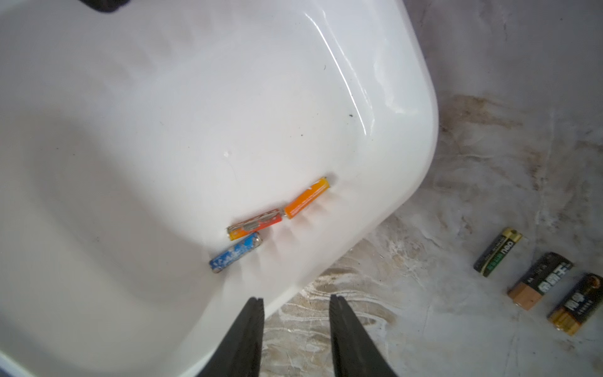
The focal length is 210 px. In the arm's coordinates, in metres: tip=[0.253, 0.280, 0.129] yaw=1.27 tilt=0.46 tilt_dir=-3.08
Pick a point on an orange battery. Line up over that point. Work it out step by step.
Orange battery: at (319, 187)
Going straight down, the gripper lands at: (319, 239)
Gap right in the image: about 0.001 m
Gap up in the image: about 0.047 m
Image right, in the arm's axes = (cos(yaw), sin(yaw)) = (cos(1.27), sin(1.27)) = (0.296, 0.955)
Image up, in the arm's axes = (-sin(yaw), cos(yaw)) = (-0.955, 0.296)
Move = gap right * image right + gap up * image up = 0.001 * (0.296, 0.955) + 0.047 * (-0.955, 0.296) = (-0.045, 0.015) m
Target = tip + move = (0.253, 0.280) + (-0.045, 0.015) = (0.208, 0.295) m
Length of the move = sqrt((-0.045)^2 + 0.015^2) = 0.047 m
Lined up already (within 0.02 m)? 0.047 >= 0.02, so no
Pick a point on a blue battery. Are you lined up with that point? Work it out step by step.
Blue battery: at (220, 262)
Going straight down, the gripper lands at: (319, 239)
Gap right in the image: about -0.079 m
Gap up in the image: about -0.011 m
Image right, in the arm's axes = (cos(yaw), sin(yaw)) = (cos(1.27), sin(1.27)) = (0.296, 0.955)
Image up, in the arm's axes = (-sin(yaw), cos(yaw)) = (-0.955, 0.296)
Move = gap right * image right + gap up * image up = -0.079 * (0.296, 0.955) + (-0.011) * (-0.955, 0.296) = (-0.013, -0.079) m
Target = tip + move = (0.253, 0.280) + (-0.013, -0.079) = (0.240, 0.201) m
Length of the move = sqrt((-0.013)^2 + (-0.079)^2) = 0.080 m
Lined up (within 0.02 m)? 0.080 >= 0.02, so no
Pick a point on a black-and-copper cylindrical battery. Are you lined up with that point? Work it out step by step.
Black-and-copper cylindrical battery: at (547, 271)
Going straight down, the gripper lands at: (319, 239)
Gap right in the image: about 0.182 m
Gap up in the image: about -0.014 m
Image right, in the arm's axes = (cos(yaw), sin(yaw)) = (cos(1.27), sin(1.27)) = (0.296, 0.955)
Image up, in the arm's axes = (-sin(yaw), cos(yaw)) = (-0.955, 0.296)
Move = gap right * image right + gap up * image up = 0.182 * (0.296, 0.955) + (-0.014) * (-0.955, 0.296) = (0.067, 0.170) m
Target = tip + move = (0.253, 0.280) + (0.067, 0.170) = (0.320, 0.450) m
Length of the move = sqrt(0.067^2 + 0.170^2) = 0.183 m
Lined up (within 0.02 m)? 0.183 >= 0.02, so no
